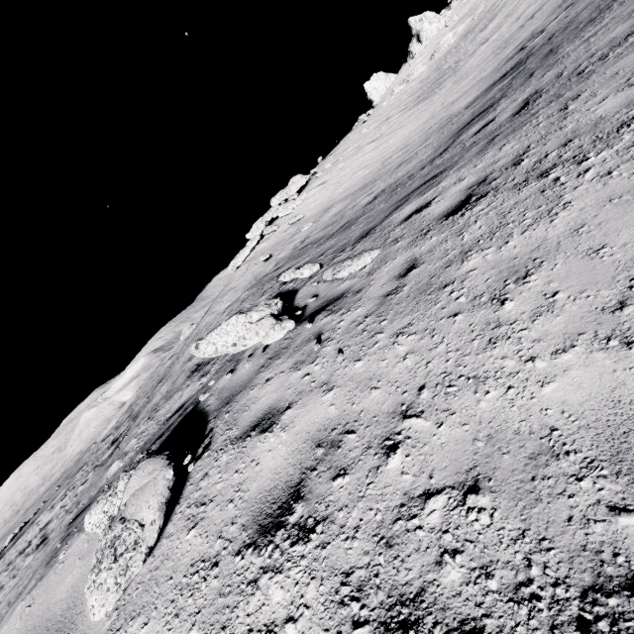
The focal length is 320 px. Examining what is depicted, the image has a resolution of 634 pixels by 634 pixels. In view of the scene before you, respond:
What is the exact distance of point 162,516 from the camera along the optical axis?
8.87 ft

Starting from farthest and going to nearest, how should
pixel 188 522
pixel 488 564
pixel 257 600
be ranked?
pixel 188 522, pixel 257 600, pixel 488 564

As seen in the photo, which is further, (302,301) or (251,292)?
(251,292)

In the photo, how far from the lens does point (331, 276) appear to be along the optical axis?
5008 mm

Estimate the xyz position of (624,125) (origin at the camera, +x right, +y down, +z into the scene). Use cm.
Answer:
(304, -190, 313)

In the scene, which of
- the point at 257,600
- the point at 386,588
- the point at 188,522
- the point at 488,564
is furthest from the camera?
the point at 188,522

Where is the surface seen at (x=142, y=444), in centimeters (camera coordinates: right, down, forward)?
(-360, 262, 653)

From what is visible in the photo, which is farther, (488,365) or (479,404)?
(488,365)

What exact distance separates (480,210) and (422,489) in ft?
10.8

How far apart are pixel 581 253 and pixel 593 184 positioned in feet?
3.36

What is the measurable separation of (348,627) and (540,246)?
108 inches

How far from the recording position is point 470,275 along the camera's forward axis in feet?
9.17

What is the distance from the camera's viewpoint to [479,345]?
2102 mm

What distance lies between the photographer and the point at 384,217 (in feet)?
21.0

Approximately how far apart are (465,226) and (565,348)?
231 centimetres

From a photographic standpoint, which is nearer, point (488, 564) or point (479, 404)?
point (488, 564)

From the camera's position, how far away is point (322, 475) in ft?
6.87

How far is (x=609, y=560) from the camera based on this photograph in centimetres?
106

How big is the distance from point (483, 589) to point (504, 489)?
39 cm

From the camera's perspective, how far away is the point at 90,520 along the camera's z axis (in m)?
3.12

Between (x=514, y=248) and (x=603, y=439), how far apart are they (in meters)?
1.83

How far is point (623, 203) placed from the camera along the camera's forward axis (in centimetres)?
228

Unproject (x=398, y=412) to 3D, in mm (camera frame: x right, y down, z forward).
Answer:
(541, 633, 2098)
